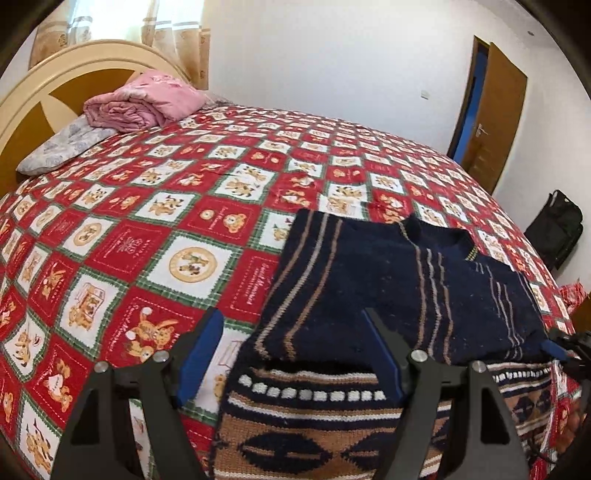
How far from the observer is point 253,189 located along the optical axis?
1.206 ft

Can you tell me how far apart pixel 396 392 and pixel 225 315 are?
0.532 feet

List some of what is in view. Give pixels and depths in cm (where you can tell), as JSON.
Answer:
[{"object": "wooden door", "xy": [491, 122]}, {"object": "headboard", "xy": [55, 70]}, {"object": "grey pillow", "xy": [63, 144]}, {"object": "small navy knit sweater", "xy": [388, 288], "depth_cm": 20.9}, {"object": "black bag", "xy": [557, 229]}, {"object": "pink folded blanket", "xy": [144, 102], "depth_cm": 62.7}]

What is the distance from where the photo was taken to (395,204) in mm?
400

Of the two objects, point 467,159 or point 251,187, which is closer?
point 251,187

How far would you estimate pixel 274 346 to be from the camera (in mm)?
156

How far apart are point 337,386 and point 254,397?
62mm

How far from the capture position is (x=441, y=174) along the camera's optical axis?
66.7cm

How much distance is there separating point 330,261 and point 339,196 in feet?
0.650

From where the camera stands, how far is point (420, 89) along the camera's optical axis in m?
1.489

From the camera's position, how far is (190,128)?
0.672 metres

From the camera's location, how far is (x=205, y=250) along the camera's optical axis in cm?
24.7

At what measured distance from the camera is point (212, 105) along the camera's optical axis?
3.732ft

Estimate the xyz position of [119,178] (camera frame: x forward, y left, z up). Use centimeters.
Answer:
(35.9, 35.5, 15.3)

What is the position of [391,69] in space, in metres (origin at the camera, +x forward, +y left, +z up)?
(1.428, -0.959, 1.693)

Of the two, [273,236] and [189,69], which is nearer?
[273,236]

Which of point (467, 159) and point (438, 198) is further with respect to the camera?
point (467, 159)

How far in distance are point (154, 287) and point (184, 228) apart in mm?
97
